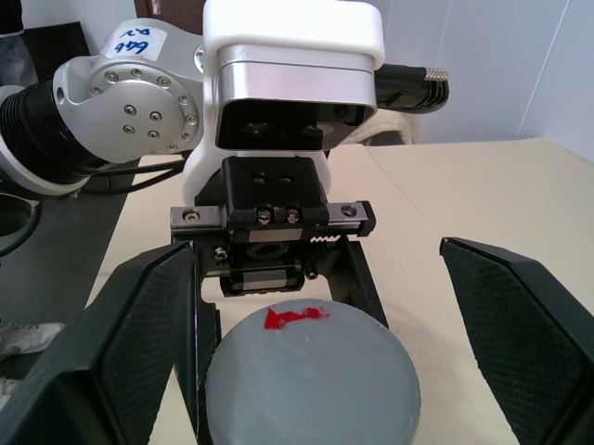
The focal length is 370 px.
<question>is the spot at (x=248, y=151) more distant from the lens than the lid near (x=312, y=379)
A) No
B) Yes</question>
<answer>B</answer>
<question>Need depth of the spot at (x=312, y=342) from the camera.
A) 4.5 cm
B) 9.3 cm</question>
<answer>B</answer>
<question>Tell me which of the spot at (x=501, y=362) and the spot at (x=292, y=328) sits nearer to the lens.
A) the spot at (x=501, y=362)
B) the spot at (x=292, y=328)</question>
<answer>A</answer>
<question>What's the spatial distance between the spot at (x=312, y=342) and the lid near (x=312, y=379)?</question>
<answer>1.0 cm</answer>
